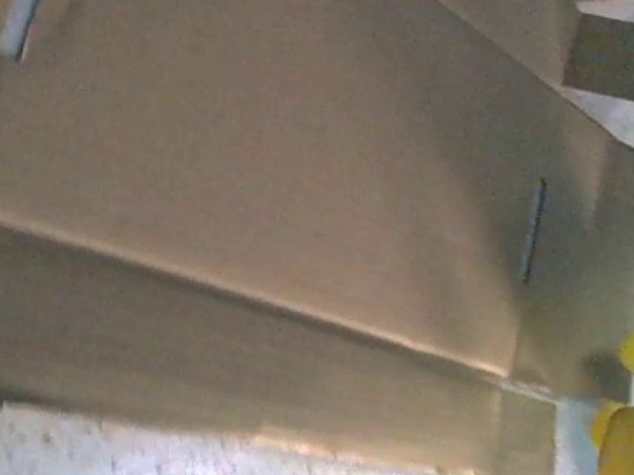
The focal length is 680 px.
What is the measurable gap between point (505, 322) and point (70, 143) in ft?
0.786

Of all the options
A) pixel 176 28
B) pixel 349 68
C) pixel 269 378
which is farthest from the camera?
pixel 349 68

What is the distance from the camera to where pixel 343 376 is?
0.934ft

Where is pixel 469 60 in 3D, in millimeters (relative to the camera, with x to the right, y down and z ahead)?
(73, -86, 330)

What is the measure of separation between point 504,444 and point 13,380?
25.1cm

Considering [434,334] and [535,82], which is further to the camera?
[535,82]

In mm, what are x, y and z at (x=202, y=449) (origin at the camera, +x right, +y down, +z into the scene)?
(-41, 75, 244)

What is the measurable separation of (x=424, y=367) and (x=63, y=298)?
0.566 ft

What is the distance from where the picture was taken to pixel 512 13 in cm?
35.2

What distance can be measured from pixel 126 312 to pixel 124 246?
0.072ft

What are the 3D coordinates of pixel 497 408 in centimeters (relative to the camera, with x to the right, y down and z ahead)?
(8.9, 8.4, 35.3)

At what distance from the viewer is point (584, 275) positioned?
0.401m

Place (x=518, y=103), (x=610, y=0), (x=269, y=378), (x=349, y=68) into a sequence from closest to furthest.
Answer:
(x=269, y=378) → (x=349, y=68) → (x=518, y=103) → (x=610, y=0)

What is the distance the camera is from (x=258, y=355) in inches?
10.05

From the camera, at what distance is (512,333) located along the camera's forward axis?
360 millimetres

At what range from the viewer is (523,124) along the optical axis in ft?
1.181

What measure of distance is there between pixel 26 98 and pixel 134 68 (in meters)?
0.038

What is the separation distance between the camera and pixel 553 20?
1.234ft

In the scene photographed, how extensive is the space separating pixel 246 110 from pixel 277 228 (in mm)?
46

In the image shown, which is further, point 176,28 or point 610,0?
point 610,0

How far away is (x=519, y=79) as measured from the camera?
1.174ft

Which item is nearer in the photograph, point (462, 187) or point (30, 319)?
point (30, 319)

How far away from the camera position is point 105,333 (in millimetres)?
216
